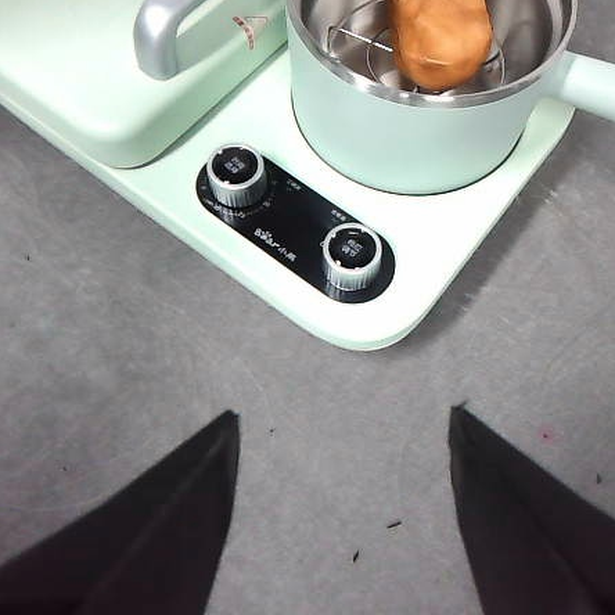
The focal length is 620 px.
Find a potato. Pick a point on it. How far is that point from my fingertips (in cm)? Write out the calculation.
Where the fingertips would meet: at (347, 430), depth ≈ 12.3 cm
Potato: at (438, 13), depth ≈ 33.5 cm
Ahead = object depth - fingertip depth = 33.5 - 12.3 = 21.2 cm
Right of the fingertips ≈ 5.0 cm
Down from the fingertips ≈ -17.3 cm
Total distance = √(ahead² + right² + down²) = √(21.2² + 5.0² + (-17.3)²) = 27.8 cm
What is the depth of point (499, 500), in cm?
9.1
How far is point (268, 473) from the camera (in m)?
0.362
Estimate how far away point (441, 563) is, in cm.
34.6
